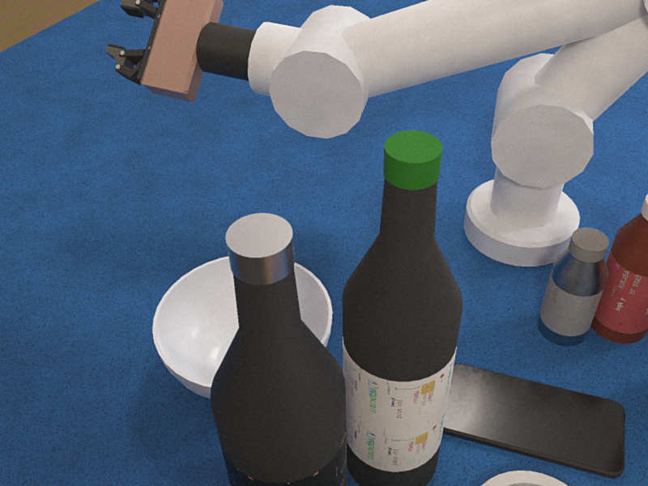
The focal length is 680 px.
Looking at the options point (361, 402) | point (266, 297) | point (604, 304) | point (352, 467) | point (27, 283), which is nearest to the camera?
point (266, 297)

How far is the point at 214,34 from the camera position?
2.150 feet

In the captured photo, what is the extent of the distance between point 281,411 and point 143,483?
25.3 centimetres

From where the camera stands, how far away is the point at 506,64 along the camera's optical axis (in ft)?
3.385

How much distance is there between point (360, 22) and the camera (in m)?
0.621

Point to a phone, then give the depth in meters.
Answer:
[537,420], 0.562 meters

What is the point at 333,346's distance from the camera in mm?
637

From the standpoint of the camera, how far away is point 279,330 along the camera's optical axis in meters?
0.325

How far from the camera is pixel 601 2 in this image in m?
0.530

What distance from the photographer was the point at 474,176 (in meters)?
0.825

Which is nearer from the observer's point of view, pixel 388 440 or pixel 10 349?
pixel 388 440

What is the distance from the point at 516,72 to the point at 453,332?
34.6 centimetres

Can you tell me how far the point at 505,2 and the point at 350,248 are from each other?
0.298 meters

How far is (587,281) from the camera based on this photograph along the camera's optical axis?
0.574 metres

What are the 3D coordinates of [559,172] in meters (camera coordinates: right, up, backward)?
(0.219, 0.066, -0.629)

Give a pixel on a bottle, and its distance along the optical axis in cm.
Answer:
[574, 288], 58.0 cm

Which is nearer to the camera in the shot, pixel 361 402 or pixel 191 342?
pixel 361 402

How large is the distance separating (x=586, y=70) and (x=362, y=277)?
31.4cm

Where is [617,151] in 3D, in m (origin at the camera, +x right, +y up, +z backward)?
(0.372, 0.117, -0.856)
